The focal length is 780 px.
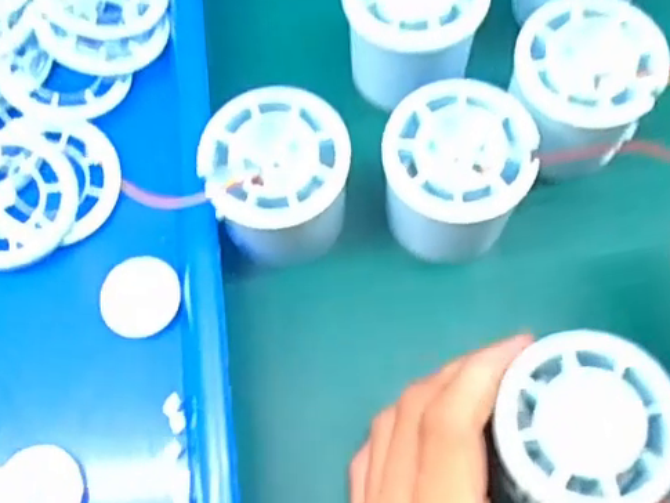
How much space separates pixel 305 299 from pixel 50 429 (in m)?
0.12

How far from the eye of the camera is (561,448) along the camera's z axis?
24.6cm

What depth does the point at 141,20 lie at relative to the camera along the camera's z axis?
1.162ft

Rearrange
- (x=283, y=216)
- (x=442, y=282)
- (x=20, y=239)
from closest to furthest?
(x=283, y=216) → (x=20, y=239) → (x=442, y=282)

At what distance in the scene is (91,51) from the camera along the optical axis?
337 millimetres

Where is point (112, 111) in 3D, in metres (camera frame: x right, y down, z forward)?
(-0.097, -0.061, 0.339)

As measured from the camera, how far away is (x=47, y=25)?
0.34 m

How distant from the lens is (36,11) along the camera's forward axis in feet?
1.11

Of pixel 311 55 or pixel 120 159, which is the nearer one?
pixel 120 159

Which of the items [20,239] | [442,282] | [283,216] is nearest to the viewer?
[283,216]

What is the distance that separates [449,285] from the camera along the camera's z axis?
0.35 m

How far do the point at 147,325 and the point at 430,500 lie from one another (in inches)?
5.42

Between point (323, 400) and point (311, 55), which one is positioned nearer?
point (323, 400)

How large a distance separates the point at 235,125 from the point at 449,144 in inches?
3.21

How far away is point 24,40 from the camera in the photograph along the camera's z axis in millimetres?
344

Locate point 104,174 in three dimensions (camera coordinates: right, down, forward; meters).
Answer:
(-0.099, -0.033, 0.333)

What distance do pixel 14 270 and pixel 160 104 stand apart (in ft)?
0.30

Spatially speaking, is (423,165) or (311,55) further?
(311,55)

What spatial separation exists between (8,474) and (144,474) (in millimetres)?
49

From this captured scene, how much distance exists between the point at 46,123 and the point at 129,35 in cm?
5.6

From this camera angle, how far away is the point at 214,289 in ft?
0.96

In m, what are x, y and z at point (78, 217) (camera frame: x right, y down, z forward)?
(-0.107, -0.014, 0.322)

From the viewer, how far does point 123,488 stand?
0.962 feet
